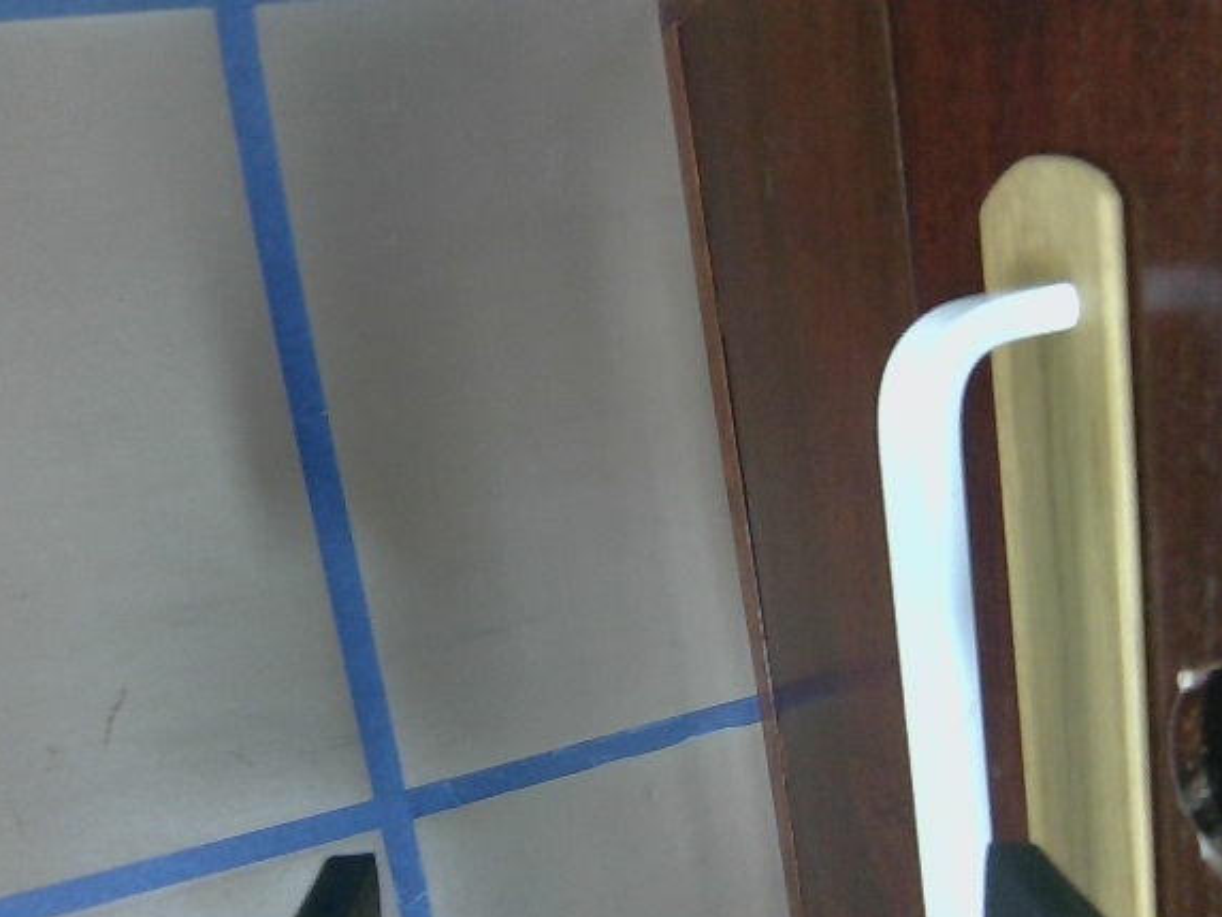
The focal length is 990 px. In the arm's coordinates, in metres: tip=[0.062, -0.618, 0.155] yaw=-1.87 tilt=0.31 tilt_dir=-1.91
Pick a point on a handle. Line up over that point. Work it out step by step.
Handle: at (933, 642)
Where the gripper would land: (488, 640)
Error right in the image ≈ 0.045 m
Error up in the image ≈ 0.033 m
Image right, in the arm's axes = (cos(yaw), sin(yaw)) = (cos(-1.87), sin(-1.87)) = (-0.295, -0.956)
Image up, in the arm's axes = (-sin(yaw), cos(yaw)) = (0.956, -0.295)
Move = error right × image right + error up × image up = 0.045 × (-0.295, -0.956) + 0.033 × (0.956, -0.295) = (0.018, -0.053) m
Goal = tip + move = (0.062, -0.618) + (0.018, -0.053) = (0.080, -0.671) m
Length of the move = √(0.018² + (-0.053)²) = 0.056 m
Already lined up (within 0.02 m)? 0.056 ≥ 0.02, so no
